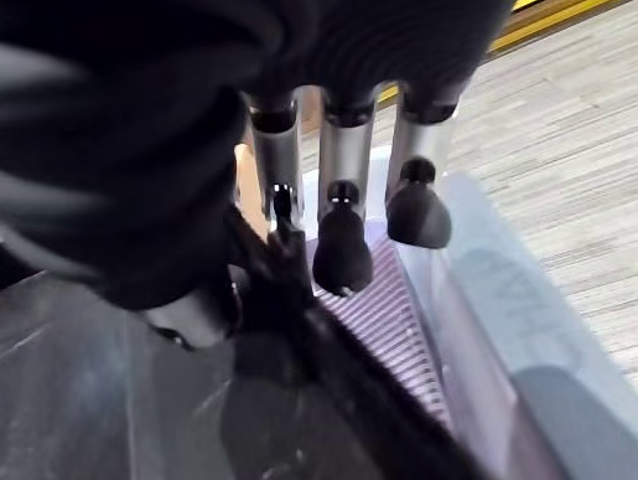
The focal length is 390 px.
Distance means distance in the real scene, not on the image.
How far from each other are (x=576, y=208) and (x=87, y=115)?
30.99 inches

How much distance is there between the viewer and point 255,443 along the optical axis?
0.143 meters

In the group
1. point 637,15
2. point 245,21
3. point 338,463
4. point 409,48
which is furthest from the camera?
point 637,15

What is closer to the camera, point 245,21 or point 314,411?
point 245,21

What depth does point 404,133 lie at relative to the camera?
12.7 centimetres

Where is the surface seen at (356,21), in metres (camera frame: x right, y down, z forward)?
(0.007, -0.044, 0.081)

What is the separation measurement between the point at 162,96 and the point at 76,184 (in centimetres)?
2.1

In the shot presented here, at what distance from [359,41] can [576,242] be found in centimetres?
68.3

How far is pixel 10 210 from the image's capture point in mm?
65

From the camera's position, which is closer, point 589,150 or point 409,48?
point 409,48

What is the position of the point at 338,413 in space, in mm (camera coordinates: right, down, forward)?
(6, 56, 125)

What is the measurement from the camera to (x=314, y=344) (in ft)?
0.371

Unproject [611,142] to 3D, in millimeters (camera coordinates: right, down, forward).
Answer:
(539, -181, 782)

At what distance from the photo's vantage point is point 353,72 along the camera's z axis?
9.4 cm

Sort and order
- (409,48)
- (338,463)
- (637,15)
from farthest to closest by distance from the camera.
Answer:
1. (637,15)
2. (338,463)
3. (409,48)

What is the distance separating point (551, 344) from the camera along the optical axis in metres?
0.114

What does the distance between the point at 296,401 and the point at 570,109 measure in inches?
39.22

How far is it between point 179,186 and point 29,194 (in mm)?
25

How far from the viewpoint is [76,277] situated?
0.253 ft

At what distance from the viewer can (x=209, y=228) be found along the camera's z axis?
88 mm

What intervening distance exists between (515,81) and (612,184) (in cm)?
46.8

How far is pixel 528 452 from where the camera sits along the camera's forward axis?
0.099 m

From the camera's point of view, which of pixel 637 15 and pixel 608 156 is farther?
pixel 637 15
